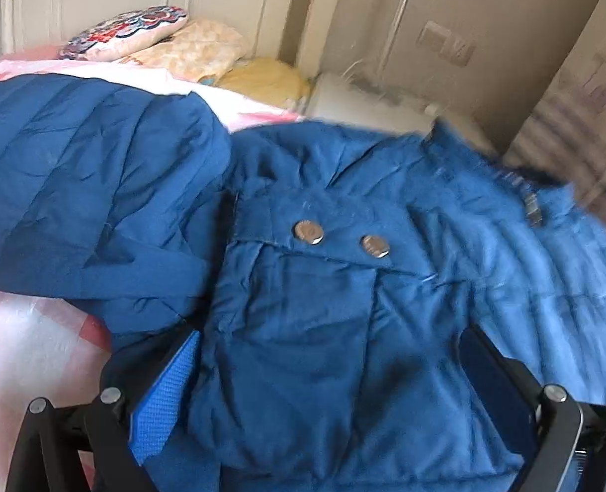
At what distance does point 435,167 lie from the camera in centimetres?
21.9

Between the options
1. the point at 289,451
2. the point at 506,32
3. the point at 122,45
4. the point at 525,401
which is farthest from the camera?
the point at 506,32

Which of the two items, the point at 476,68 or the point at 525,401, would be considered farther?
the point at 476,68

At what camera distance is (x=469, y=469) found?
7.8 centimetres

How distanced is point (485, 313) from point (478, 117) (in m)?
0.986

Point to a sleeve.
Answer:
(61, 176)

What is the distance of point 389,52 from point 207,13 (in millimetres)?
556

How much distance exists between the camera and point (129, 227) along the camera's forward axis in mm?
110

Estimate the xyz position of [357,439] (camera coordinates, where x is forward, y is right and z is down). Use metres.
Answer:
(0.086, 0.017, 0.064)

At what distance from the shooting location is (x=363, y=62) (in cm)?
78.2

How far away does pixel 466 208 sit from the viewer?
19.1 cm

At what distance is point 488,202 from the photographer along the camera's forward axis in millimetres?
208

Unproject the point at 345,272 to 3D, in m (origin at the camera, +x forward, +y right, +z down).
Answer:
(0.124, 0.017, 0.011)

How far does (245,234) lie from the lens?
0.124 m

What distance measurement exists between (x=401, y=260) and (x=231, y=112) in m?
0.206

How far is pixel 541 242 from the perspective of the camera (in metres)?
0.177

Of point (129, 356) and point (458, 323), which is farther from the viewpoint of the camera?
point (458, 323)

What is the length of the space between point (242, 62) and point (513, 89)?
850 mm
